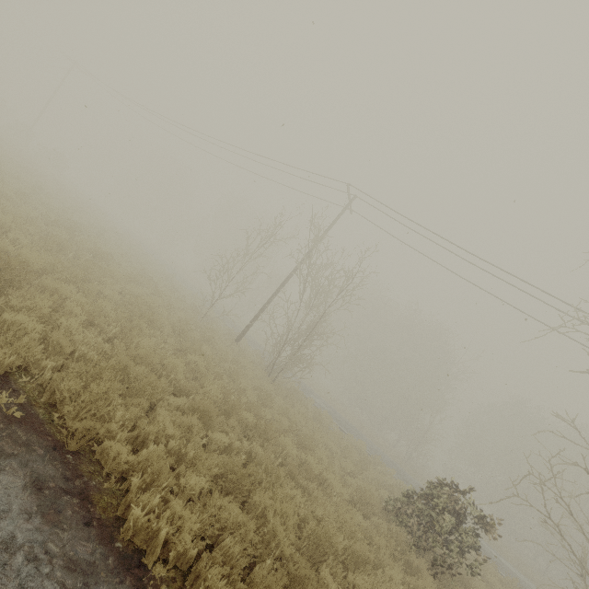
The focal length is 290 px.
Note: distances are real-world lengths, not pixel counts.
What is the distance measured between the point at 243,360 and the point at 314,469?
23.3 ft

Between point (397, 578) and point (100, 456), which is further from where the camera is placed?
point (397, 578)

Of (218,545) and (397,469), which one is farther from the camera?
(397,469)

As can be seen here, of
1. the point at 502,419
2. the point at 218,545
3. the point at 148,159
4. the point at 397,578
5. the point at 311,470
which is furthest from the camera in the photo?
the point at 148,159

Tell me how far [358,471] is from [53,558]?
1099 cm

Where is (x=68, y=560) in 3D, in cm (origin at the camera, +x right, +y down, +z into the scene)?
(-211, 249, 275)

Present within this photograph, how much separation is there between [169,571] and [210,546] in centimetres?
81

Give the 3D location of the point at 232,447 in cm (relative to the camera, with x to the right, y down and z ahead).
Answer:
(-134, 330, 634)

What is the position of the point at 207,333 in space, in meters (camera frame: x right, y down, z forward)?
(-4.10, 1.85, 13.90)

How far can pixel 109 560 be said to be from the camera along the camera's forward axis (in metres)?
2.99

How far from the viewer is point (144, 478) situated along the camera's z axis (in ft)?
12.4

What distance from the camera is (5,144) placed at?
79.4ft

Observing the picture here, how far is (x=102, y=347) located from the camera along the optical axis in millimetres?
6215

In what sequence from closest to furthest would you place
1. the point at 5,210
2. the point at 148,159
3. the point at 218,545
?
the point at 218,545
the point at 5,210
the point at 148,159

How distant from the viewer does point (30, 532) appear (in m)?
2.77

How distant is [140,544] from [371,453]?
18411 mm

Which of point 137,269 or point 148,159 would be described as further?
point 148,159

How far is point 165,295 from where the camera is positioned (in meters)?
14.1
